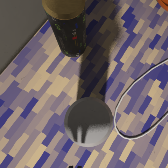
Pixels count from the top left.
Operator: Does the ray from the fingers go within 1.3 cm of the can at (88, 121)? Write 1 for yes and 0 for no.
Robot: 0
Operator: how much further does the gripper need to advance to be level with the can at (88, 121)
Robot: 30 mm
